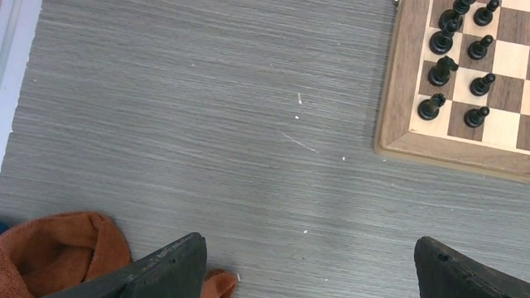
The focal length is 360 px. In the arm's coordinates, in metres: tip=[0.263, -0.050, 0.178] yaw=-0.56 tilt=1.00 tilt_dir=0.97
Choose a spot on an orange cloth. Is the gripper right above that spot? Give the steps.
Orange cloth: pixel (48, 253)
Spot straight below the gripper: (300, 245)
Gap right in the picture ≈ -0.194 m
Gap up in the picture ≈ -0.006 m
Picture right, in the arm's axes = (cos(yaw), sin(yaw)) = (cos(-0.56), sin(-0.56)) = (0.847, -0.531)
Picture up, in the arm's axes = (-sin(yaw), cos(yaw)) = (0.531, 0.847)
Move = gap right × picture right + gap up × picture up = -0.194 × (0.847, -0.531) + (-0.006) × (0.531, 0.847) = (-0.168, 0.098) m
Target = tip + move = (0.263, -0.050) + (-0.168, 0.098) = (0.095, 0.048) m
Length of the move = √((-0.168)² + 0.098²) = 0.194 m
Lined up (within 0.02 m)? 0.194 ≥ 0.02, so no
